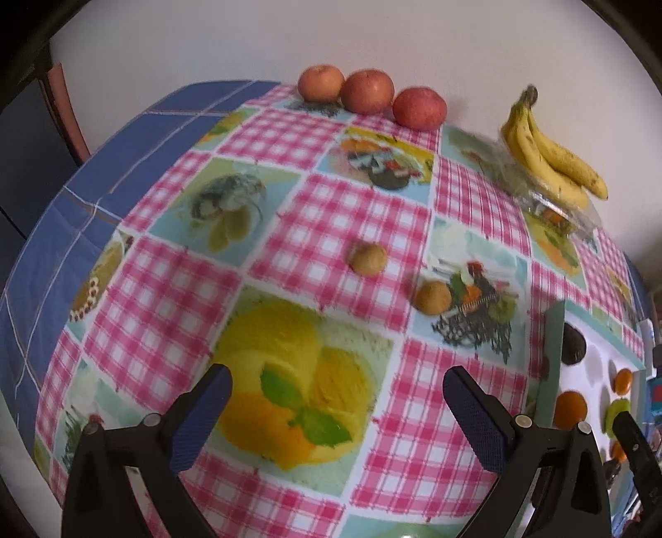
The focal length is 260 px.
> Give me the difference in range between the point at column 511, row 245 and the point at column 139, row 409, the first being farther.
8.7 centimeters
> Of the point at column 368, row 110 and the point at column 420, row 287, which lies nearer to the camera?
the point at column 420, row 287
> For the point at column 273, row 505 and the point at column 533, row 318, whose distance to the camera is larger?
the point at column 533, row 318
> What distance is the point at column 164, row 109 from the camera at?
31.1 centimeters
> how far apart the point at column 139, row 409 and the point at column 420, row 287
22.4 centimeters
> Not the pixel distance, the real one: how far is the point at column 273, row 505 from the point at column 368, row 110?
43.4 centimeters
